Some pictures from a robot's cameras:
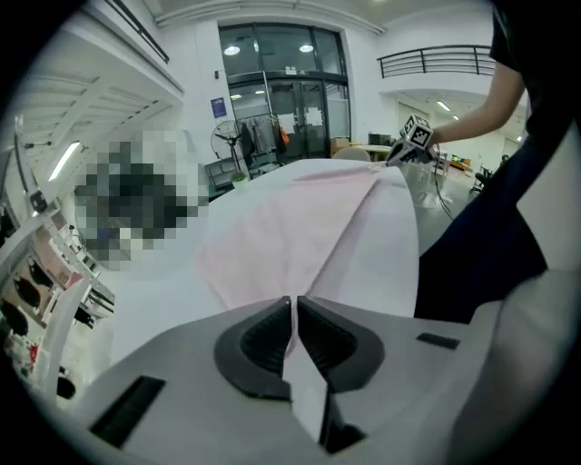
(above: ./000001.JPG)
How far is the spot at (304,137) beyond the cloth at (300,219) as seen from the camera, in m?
3.122 m.
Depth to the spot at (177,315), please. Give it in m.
0.165 m.
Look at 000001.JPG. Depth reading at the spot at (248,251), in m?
0.263 m.
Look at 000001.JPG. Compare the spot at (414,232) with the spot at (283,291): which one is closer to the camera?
The spot at (283,291).
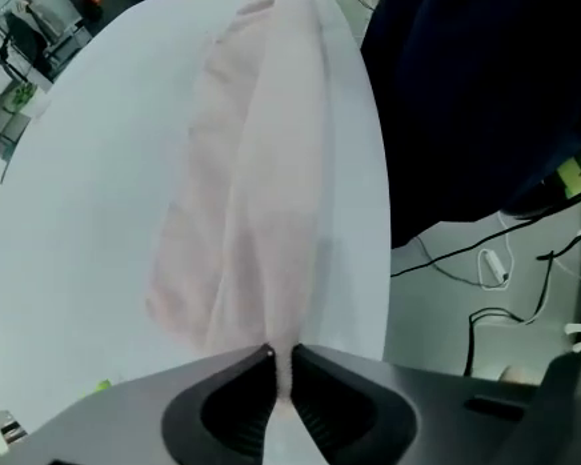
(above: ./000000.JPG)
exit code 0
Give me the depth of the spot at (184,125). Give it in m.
0.185 m.
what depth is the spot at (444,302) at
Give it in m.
0.869 m.
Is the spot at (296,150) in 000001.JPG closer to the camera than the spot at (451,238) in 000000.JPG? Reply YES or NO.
NO.
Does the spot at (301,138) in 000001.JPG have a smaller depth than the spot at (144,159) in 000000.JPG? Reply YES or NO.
NO.
